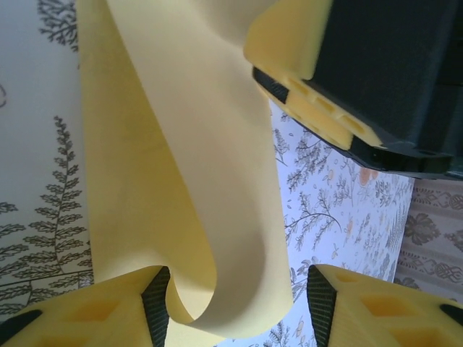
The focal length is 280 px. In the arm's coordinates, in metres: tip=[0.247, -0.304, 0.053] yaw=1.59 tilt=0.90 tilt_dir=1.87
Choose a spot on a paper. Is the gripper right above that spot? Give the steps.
Paper: at (187, 181)
Where the gripper would land: (167, 243)
Gap right in the picture ≈ 0.010 m
Gap up in the picture ≈ 0.026 m
Picture right, in the arm's axes = (cos(yaw), sin(yaw)) = (cos(1.59), sin(1.59)) = (-0.019, 1.000)
Picture up, in the arm's axes = (-sin(yaw), cos(yaw)) = (-1.000, -0.019)
Move = gap right * picture right + gap up * picture up = 0.010 * (-0.019, 1.000) + 0.026 * (-1.000, -0.019) = (-0.026, 0.010) m
New position = tip + move = (0.247, -0.304) + (-0.026, 0.010) = (0.221, -0.294) m
Length of the move = sqrt((-0.026)^2 + 0.010^2) = 0.028 m
Lined up (within 0.02 m)? 0.028 >= 0.02, so no
